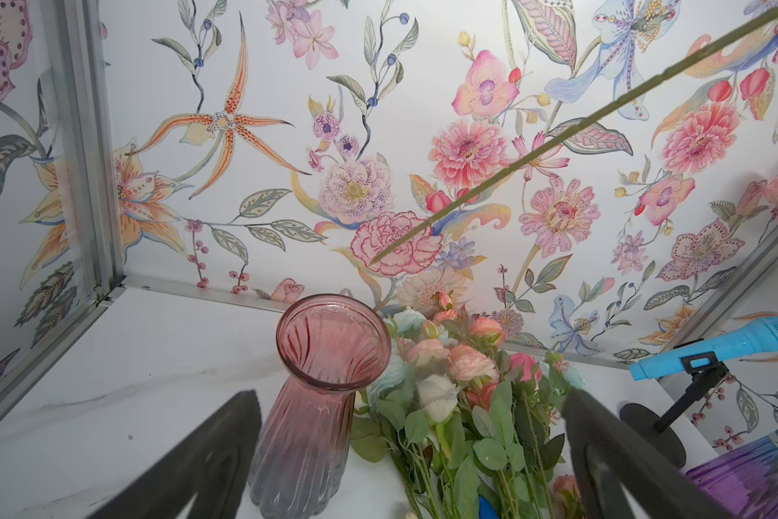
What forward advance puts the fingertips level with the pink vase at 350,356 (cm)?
15.3 cm

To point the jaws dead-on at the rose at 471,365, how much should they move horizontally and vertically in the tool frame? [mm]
85 mm right / 281 mm down

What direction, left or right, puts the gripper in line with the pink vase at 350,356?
Left

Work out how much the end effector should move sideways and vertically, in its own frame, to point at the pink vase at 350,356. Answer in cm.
5.9 cm left / 14.5 cm down

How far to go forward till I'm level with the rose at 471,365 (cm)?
26.3 cm

